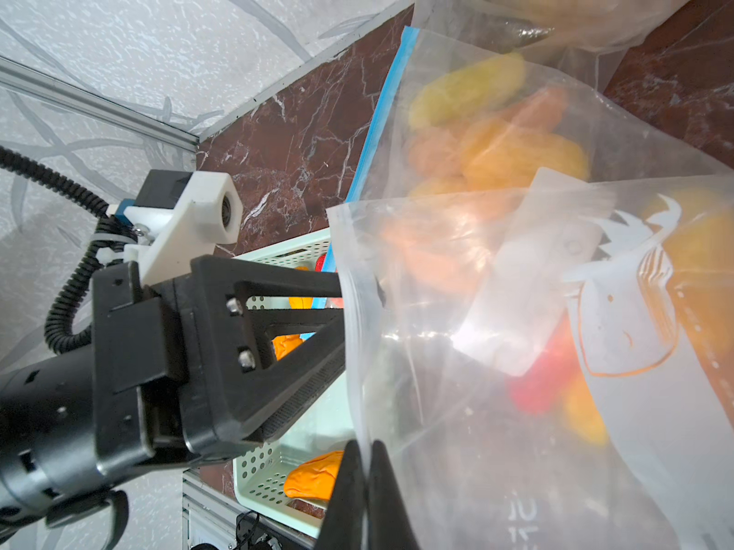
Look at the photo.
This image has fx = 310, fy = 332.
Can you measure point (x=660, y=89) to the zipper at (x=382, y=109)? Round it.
The direct distance between point (x=660, y=89) and the zipper at (x=382, y=109) works out to 24 centimetres.
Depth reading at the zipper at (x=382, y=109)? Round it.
The camera depth at the zipper at (x=382, y=109) is 26 centimetres.
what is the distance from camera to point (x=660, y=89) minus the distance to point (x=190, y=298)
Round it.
Along the optical axis, point (x=660, y=89) is offset behind point (x=190, y=298) by 15 centimetres.
